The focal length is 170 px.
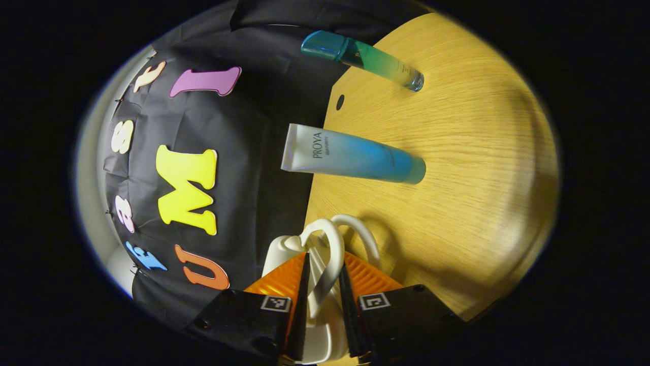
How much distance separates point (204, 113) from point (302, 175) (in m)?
0.455

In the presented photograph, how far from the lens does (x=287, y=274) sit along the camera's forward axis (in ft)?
0.307

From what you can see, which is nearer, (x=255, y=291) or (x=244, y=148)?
(x=255, y=291)

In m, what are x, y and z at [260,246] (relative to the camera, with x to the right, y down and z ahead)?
(-0.241, 0.264, 0.536)

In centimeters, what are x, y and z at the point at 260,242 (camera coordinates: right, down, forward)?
(-23.8, 24.3, 53.4)

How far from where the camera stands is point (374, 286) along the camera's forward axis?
0.078m

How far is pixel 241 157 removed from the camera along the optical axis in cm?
46.8

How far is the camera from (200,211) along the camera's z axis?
45.8 cm

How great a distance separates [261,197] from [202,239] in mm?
342

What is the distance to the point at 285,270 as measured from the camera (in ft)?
0.325

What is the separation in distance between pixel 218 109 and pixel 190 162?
0.235 m

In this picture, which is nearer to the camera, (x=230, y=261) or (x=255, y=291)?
(x=255, y=291)

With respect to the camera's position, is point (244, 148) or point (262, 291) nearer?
point (262, 291)

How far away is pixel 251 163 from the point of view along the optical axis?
0.480 metres

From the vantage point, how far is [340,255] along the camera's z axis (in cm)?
11.4

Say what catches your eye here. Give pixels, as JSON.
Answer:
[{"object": "pale wooden desk", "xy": [472, 152]}]

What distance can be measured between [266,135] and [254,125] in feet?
0.187

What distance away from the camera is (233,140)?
0.450 metres
